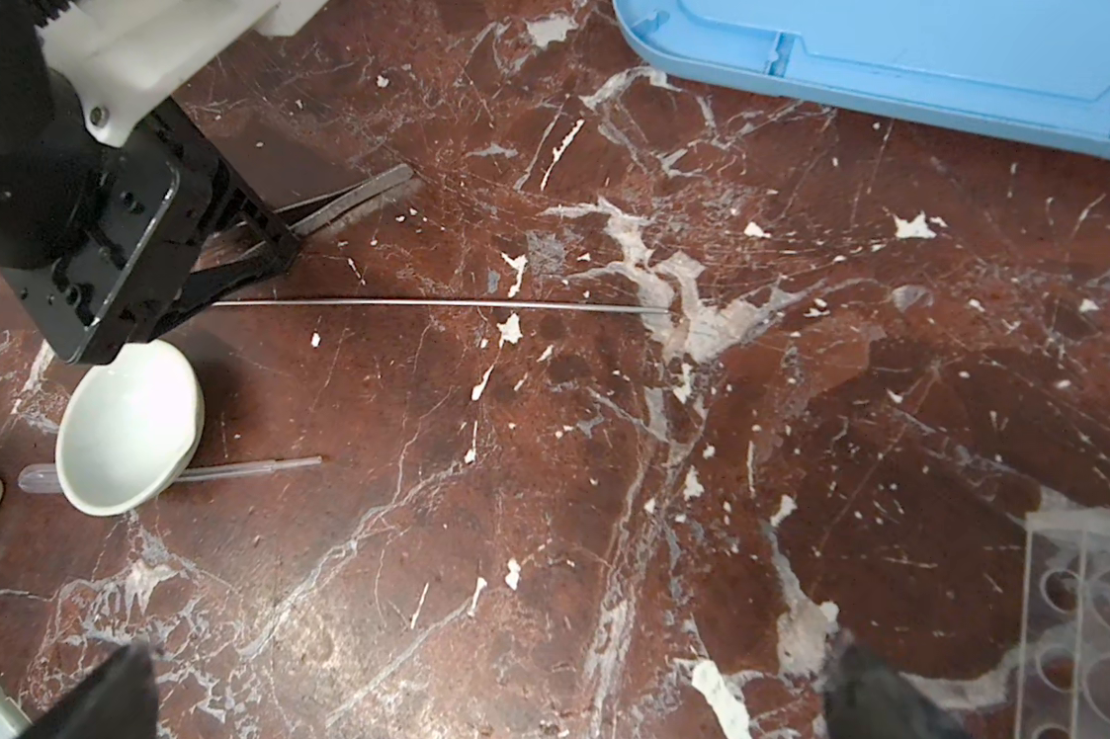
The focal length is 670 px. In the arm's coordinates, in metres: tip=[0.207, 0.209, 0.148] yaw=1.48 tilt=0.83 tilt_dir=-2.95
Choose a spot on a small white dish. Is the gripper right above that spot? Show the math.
Small white dish: pixel (134, 411)
Where the gripper would land: (599, 594)
Gap right in the picture ≈ -0.186 m
Gap up in the picture ≈ 0.063 m
Picture right, in the arm's axes = (cos(yaw), sin(yaw)) = (cos(1.48), sin(1.48)) = (0.091, 0.996)
Picture up, in the arm's axes = (-sin(yaw), cos(yaw)) = (-0.996, 0.091)
Move = gap right · picture right + gap up · picture up = -0.186 · (0.091, 0.996) + 0.063 · (-0.996, 0.091) = (-0.080, -0.180) m
New position = tip + move = (0.207, 0.209) + (-0.080, -0.180) = (0.127, 0.029) m
Distance to move = √((-0.080)² + (-0.180)²) = 0.197 m
Lined up (within 0.02 m)? 0.197 ≥ 0.02, so no
